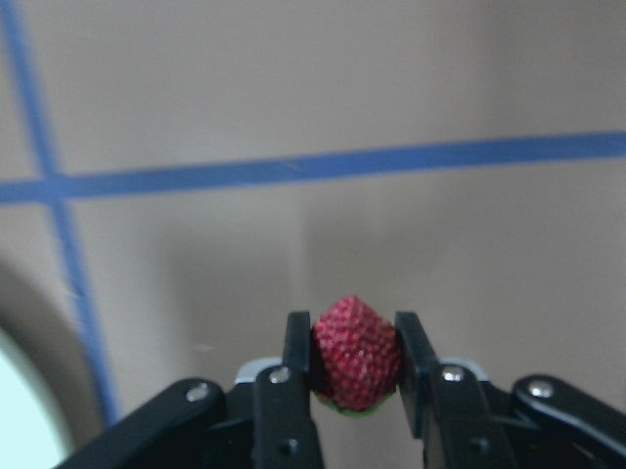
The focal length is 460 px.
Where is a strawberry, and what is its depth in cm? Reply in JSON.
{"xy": [355, 342], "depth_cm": 13.5}
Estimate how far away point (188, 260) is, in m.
0.191
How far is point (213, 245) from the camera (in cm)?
18.8
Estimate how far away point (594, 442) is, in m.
0.089
